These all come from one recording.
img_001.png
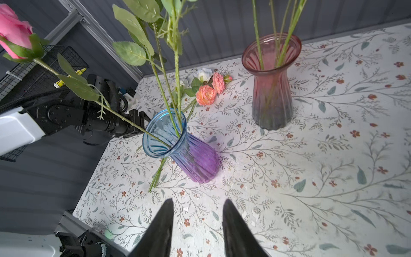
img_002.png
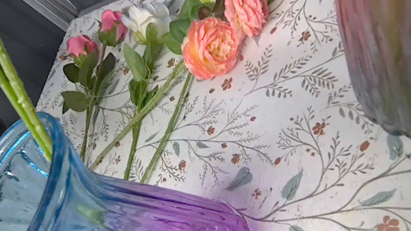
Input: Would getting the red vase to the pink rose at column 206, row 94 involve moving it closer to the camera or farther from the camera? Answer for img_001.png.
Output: farther
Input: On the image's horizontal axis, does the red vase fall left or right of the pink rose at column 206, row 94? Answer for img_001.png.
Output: right
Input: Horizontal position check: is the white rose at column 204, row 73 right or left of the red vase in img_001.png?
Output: left
